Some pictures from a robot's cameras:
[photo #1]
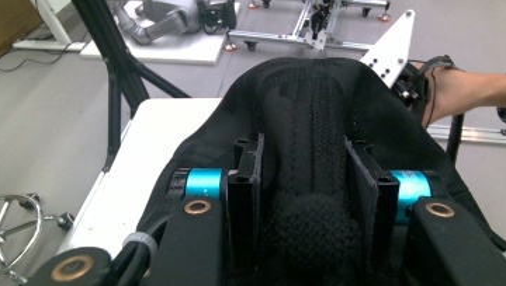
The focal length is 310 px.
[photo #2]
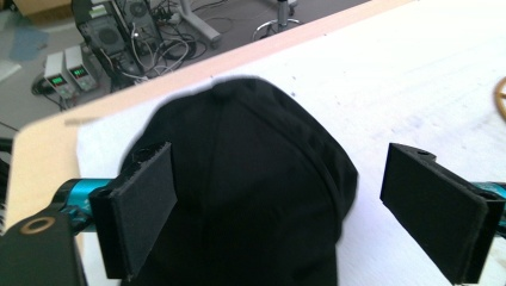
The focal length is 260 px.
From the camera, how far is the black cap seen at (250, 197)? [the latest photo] 0.14 m from the camera.
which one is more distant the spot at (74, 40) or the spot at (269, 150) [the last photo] Farther: the spot at (74, 40)
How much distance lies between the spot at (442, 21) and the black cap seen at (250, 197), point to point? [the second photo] About 0.49 m.
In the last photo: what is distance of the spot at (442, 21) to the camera I'd say 0.43 m.
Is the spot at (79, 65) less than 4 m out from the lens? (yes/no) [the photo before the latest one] yes
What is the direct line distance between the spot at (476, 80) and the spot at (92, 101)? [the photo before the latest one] Around 1.62 m, point to point.
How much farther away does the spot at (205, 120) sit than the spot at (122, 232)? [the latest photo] 0.09 m more distance.
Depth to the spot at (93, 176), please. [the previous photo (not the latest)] Looks like 1.24 m.
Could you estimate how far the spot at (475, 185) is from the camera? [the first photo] The camera is 1.09 m from the spot at (475, 185).
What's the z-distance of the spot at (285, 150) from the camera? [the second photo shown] The spot at (285, 150) sits about 0.15 m away.
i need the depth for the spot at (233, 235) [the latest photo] It's about 0.15 m away.
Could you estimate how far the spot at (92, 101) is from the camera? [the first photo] 1.56 m or so.
